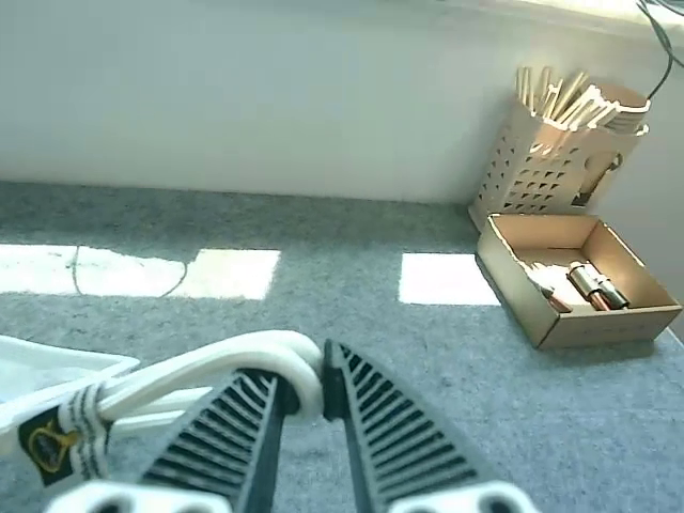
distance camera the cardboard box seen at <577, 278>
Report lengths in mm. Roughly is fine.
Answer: 547
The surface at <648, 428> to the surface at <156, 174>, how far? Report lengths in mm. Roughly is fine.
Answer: 547
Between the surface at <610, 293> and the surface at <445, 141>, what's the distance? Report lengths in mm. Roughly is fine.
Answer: 251
